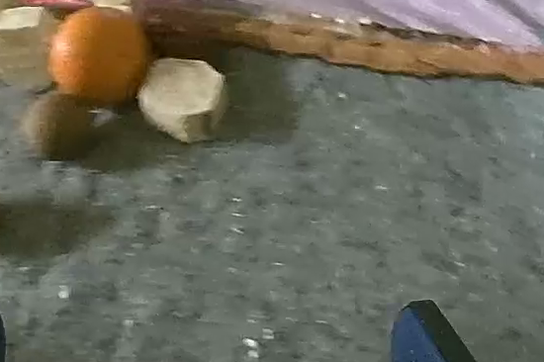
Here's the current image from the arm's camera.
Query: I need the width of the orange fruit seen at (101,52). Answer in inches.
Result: 1.3 inches
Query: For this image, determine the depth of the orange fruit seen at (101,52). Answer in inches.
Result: 7.5 inches
